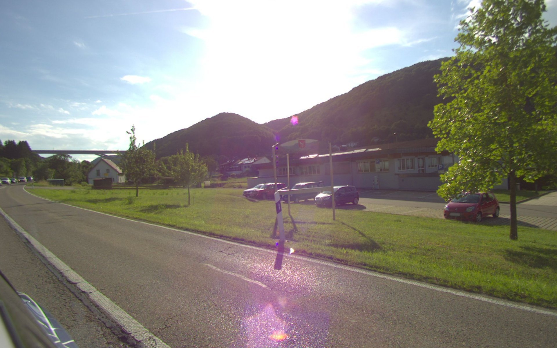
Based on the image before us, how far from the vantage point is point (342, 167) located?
41919 mm

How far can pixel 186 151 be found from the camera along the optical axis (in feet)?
72.6

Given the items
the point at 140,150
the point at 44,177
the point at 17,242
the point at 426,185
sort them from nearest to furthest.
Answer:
the point at 17,242 < the point at 140,150 < the point at 426,185 < the point at 44,177

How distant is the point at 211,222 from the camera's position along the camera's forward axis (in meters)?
11.3

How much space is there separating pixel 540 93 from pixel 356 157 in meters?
30.3

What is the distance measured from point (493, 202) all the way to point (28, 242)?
65.6 ft

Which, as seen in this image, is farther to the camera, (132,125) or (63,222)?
(132,125)

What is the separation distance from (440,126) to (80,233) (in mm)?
11976

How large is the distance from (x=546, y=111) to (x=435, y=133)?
289 centimetres

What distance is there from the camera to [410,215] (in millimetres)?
18324

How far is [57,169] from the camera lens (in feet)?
241

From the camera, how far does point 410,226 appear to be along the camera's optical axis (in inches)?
487

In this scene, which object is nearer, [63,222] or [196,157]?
[63,222]

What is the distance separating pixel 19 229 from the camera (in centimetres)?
877

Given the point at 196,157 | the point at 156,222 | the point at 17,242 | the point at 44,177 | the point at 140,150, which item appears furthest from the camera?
the point at 44,177

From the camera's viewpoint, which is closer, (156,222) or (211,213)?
(156,222)

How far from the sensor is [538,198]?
24.0 m

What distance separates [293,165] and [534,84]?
43.6m

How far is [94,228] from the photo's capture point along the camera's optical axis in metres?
8.69

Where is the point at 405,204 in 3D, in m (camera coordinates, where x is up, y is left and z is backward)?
(-2.53, -10.72, -23.66)

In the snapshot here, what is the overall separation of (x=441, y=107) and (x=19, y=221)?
14790 millimetres

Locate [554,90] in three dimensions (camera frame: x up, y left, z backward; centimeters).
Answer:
(212, -741, -765)

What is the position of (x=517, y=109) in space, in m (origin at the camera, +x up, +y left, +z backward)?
(1.61, -6.36, -7.55)
